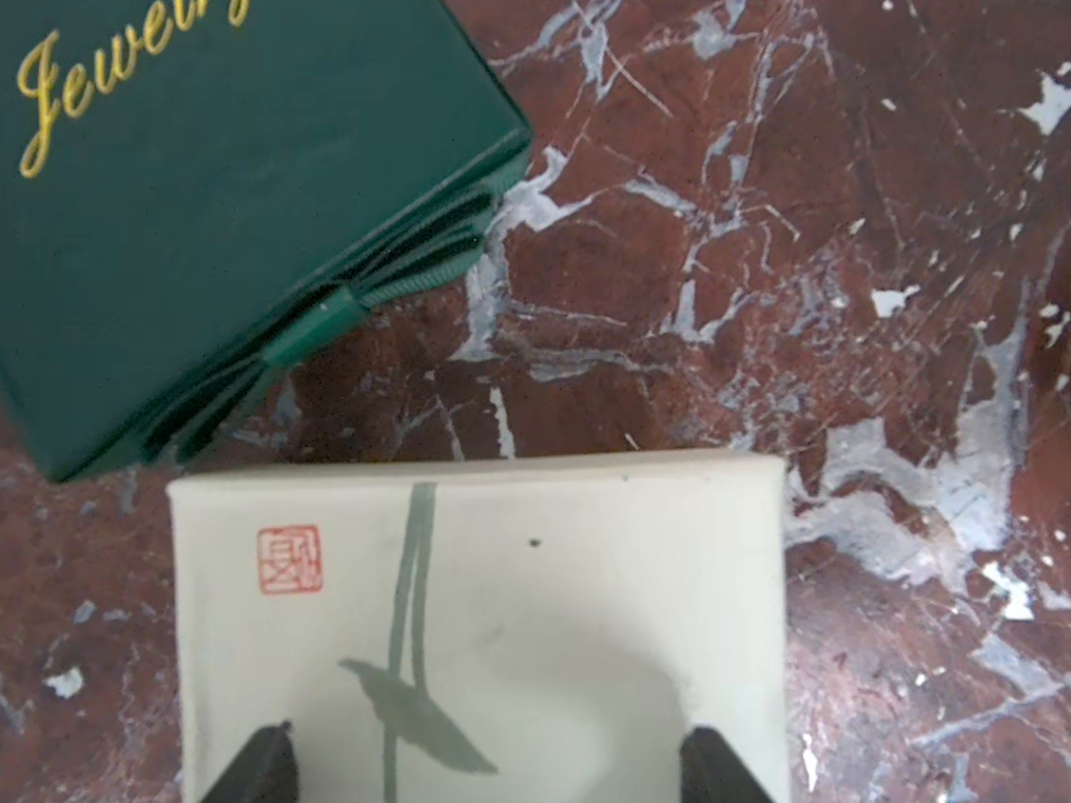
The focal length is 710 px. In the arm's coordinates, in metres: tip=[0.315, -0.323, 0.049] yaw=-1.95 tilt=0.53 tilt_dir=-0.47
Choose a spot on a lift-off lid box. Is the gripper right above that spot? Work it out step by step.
Lift-off lid box: pixel (530, 593)
Where the gripper would land: (495, 759)
Offset right in the picture ≈ 0.005 m
Offset up in the picture ≈ 0.020 m
Picture right, in the arm's axes = (cos(yaw), sin(yaw)) = (cos(-1.95), sin(-1.95)) = (-0.370, -0.929)
Picture up, in the arm's axes = (-sin(yaw), cos(yaw)) = (0.929, -0.370)
Move = offset right × picture right + offset up × picture up = 0.005 × (-0.370, -0.929) + 0.020 × (0.929, -0.370) = (0.017, -0.012) m
Target = tip + move = (0.315, -0.323) + (0.017, -0.012) = (0.332, -0.335) m
Length of the move = √(0.017² + (-0.012)²) = 0.021 m
Lined up (within 0.02 m)? 0.021 ≥ 0.02, so no
